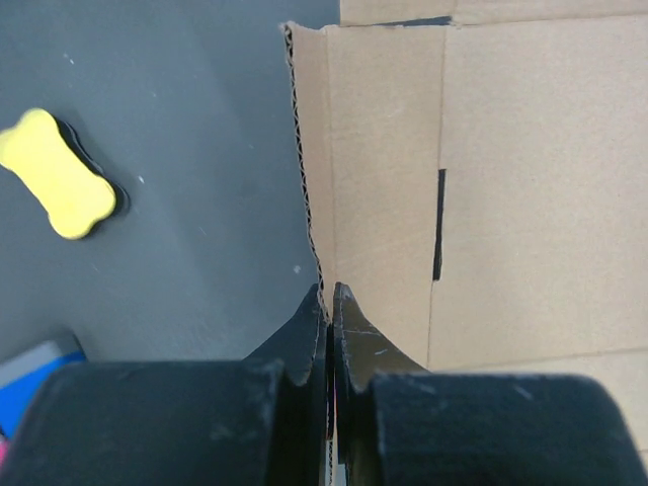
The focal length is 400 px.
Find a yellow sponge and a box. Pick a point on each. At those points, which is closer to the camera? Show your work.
Yellow sponge: at (77, 197), depth ≈ 21.3 cm
Box: at (473, 146), depth ≈ 18.9 cm
Depths: 18.9 < 21.3
Closer to the camera: box
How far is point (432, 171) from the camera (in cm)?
19.1
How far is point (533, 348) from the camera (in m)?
0.23
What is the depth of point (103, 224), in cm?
23.0
